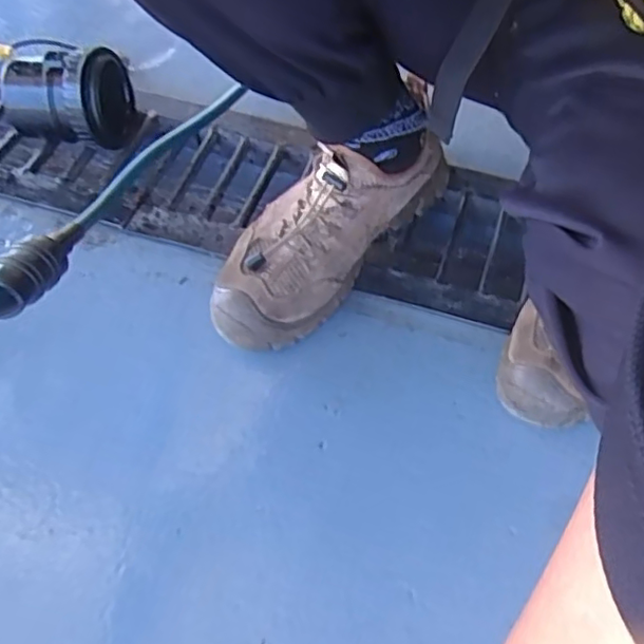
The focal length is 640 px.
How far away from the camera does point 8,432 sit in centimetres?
56.6

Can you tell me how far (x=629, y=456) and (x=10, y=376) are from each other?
0.58 meters

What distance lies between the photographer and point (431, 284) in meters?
0.61

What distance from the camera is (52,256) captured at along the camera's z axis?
0.47 meters

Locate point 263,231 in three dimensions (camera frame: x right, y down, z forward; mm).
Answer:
(-52, -82, 592)

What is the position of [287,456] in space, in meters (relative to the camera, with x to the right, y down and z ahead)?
(-0.027, 0.112, 0.532)

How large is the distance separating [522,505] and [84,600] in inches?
13.35

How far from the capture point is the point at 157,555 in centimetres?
50.3

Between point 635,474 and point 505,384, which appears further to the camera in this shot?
point 505,384

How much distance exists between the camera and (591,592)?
0.12m

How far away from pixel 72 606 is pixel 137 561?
0.05 m

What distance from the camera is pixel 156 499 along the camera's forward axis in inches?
20.69

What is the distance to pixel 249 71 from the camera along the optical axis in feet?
1.34

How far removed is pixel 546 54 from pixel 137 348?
423mm

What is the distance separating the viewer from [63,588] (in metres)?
0.49

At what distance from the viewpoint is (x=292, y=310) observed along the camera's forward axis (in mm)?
558

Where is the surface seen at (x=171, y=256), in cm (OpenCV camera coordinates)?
(-14.6, -6.4, 64.9)

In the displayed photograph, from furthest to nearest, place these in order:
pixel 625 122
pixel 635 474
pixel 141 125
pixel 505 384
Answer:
1. pixel 141 125
2. pixel 505 384
3. pixel 625 122
4. pixel 635 474

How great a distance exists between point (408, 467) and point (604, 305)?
1.209 ft

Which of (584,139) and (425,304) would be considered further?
(425,304)

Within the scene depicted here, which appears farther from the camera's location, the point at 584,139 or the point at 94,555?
the point at 94,555

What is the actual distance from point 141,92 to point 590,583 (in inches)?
30.05

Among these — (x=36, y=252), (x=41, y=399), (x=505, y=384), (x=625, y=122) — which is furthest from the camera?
(x=41, y=399)
